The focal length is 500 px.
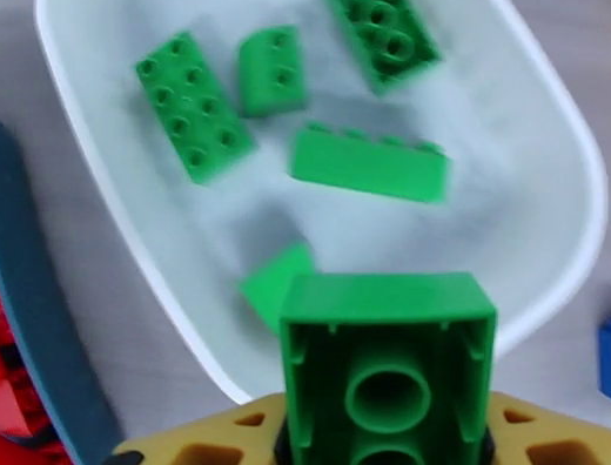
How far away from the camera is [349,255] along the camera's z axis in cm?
22.6

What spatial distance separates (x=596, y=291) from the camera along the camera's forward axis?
0.736ft

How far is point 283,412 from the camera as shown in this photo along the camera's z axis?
0.274 feet

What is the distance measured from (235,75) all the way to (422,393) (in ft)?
0.619

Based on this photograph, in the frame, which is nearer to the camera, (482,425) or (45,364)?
(482,425)

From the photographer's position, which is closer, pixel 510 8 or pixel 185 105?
pixel 510 8

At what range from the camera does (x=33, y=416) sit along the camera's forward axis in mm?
222

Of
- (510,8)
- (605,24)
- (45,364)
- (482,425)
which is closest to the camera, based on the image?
(482,425)

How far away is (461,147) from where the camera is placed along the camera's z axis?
22.1 centimetres

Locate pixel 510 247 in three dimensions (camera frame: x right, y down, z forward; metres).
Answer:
(0.088, 0.007, 0.201)

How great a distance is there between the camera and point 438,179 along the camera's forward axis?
0.628 ft

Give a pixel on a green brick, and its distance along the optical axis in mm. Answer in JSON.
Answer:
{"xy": [388, 341], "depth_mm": 75}

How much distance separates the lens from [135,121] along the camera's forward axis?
0.686 ft

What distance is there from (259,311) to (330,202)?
6.0 centimetres

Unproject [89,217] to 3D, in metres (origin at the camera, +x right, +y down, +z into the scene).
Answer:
(-0.110, -0.005, 0.232)

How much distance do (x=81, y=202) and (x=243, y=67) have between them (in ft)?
0.356

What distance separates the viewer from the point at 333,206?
0.225m

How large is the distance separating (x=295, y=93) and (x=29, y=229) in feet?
0.489
